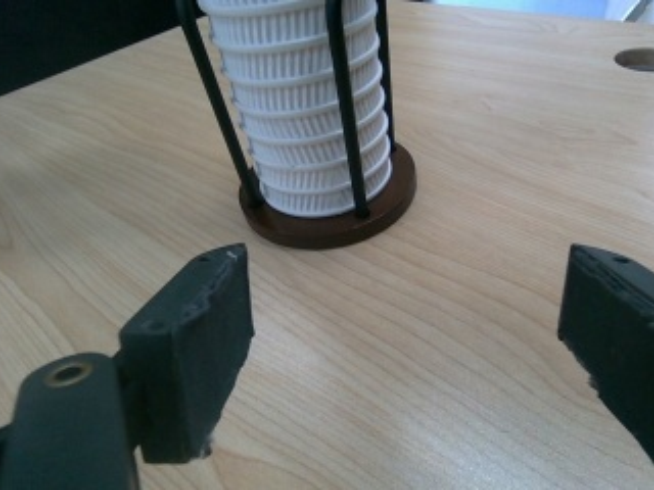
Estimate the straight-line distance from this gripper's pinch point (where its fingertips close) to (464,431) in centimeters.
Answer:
8.2

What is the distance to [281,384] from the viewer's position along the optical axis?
0.609 ft

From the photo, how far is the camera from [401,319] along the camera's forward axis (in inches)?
7.77

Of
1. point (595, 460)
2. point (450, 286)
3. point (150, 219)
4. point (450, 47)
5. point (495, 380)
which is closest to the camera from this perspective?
point (595, 460)

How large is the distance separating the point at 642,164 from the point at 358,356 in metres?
0.204

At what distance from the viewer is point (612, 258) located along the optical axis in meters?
0.084

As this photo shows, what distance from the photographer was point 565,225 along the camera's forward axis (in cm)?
22.0

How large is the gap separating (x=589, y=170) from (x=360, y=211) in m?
0.141

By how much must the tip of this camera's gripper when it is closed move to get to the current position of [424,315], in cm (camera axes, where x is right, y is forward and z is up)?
(2.5, 8.6, -2.5)

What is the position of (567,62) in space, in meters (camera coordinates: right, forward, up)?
(0.202, 0.354, 0.154)

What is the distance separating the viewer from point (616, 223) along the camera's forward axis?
0.215 metres

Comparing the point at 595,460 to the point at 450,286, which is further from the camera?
the point at 450,286

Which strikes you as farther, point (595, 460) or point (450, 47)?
point (450, 47)

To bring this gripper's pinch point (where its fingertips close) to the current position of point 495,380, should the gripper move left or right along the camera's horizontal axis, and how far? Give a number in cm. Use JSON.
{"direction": "right", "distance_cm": 4.7}

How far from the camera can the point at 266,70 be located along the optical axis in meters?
0.188

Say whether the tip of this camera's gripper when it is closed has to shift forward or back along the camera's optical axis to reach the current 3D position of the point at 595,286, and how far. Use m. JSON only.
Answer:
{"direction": "back", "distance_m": 0.031}

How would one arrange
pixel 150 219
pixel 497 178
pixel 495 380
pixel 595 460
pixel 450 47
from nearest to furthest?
pixel 595 460
pixel 495 380
pixel 497 178
pixel 150 219
pixel 450 47

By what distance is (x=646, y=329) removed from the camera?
67mm

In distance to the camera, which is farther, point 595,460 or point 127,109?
point 127,109

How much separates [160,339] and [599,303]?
0.076 m

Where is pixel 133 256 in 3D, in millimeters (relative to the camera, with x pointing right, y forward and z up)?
(-110, 266, -6)

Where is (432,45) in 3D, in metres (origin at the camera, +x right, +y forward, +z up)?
(0.104, 0.426, 0.195)

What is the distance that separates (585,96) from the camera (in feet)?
1.016

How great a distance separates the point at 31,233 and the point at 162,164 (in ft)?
0.308

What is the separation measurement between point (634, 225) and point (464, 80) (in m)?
0.199

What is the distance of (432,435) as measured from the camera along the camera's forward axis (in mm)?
158

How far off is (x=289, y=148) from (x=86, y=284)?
138 millimetres
